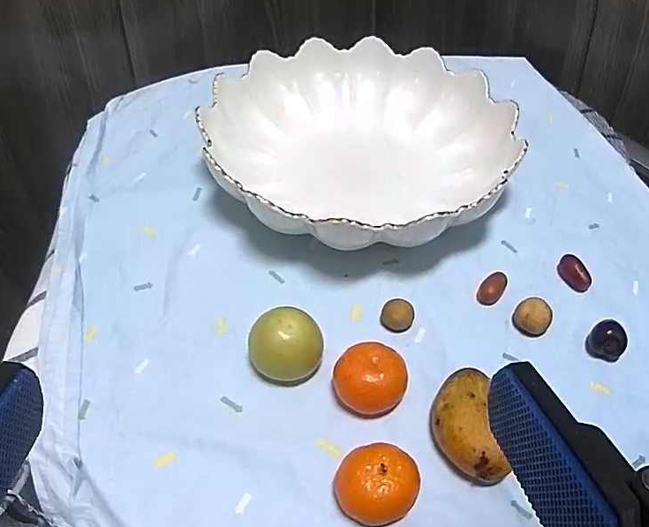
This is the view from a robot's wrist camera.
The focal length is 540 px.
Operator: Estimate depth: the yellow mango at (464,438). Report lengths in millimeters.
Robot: 291 mm
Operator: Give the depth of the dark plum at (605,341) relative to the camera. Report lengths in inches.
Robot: 13.7 in
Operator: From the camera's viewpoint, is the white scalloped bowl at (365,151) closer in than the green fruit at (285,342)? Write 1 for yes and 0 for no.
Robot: 0
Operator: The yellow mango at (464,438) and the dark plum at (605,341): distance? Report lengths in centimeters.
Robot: 13.9 cm
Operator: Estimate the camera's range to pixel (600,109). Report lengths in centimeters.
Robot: 63.3 cm
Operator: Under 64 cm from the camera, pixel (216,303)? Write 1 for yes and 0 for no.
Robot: 1
